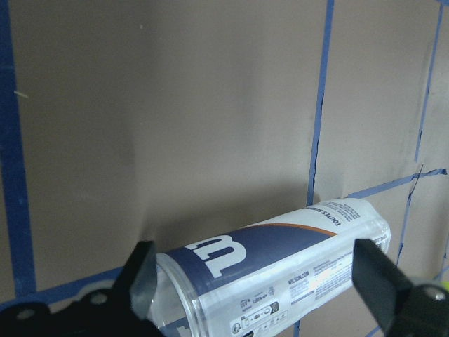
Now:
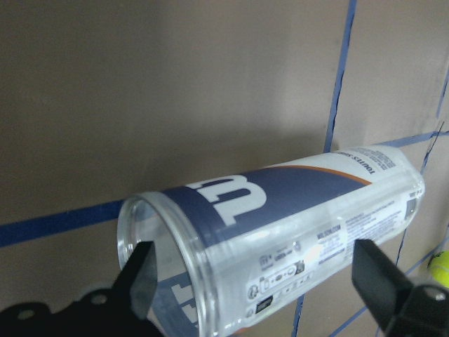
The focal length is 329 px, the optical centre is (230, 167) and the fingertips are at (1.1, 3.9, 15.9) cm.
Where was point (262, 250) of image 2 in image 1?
[242, 296]
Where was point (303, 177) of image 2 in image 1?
[277, 234]
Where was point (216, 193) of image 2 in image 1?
[207, 252]
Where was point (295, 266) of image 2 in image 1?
[270, 307]
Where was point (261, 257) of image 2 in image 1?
[241, 301]
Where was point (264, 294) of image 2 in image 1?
[246, 330]
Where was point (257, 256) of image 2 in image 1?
[238, 300]
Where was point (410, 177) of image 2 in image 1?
[374, 226]
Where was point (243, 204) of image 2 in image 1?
[227, 260]
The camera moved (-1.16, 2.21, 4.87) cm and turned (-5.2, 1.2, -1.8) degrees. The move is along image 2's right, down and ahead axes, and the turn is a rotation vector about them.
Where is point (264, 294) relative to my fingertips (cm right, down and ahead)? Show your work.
Same point in image 1: (246, 330)
Lens distortion: small
With the camera's turn undone = (246, 330) rotated by (5.2, -1.2, 1.8) degrees = (234, 295)
Disparity in x = 234 − 264 = -30 px
Pixels from centre = 234 − 230 = 4 px
Depth = (focal length × move right − pixels from centre × move ahead) / disparity = (329 × (-1.16) − 4 × 4.87) / (-30) = (-381.64 − 19.48) / (-30) = -401.12 / (-30) = 13.4 cm
Right of the camera = (x − centre x) × depth / focal length = (264 − 230) × 13.4 / 329 = 1.4 cm
Down from the camera = (y − centre y) × depth / focal length = (294 − 167) × 13.4 / 329 = 5.2 cm
From the fingertips = (right, down, depth) − fingertips = (1.4, 5.2, 13.4) − (1.1, 3.9, 15.9) = (0.3, 1.3, -2.5) cm
Between the fingers? maybe
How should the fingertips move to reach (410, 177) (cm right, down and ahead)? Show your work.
Same point in image 1: (374, 226)
Lens distortion: small
With the camera's turn undone = (374, 226) rotated by (5.2, -1.2, 1.8) degrees = (363, 199)
Disparity in x = 363 − 410 = -47 px
Pixels from centre = 363 − 230 = 133 px
Depth = (focal length × move right − pixels from centre × move ahead) / disparity = (329 × (-1.16) − 133 × 4.87) / (-47) = (-381.64 − 647.71) / (-47) = -1029.35 / (-47) = 21.9 cm
Right of the camera = (x − centre x) × depth / focal length = (410 − 230) × 21.9 / 329 = 12.0 cm
Down from the camera = (y − centre y) × depth / focal length = (177 − 167) × 21.9 / 329 = 0.7 cm
From the fingertips = (right, down, depth) − fingertips = (12.0, 0.7, 21.9) − (1.1, 3.9, 15.9) = (10.9, -3.2, 6.0) cm
Between the fingers? no
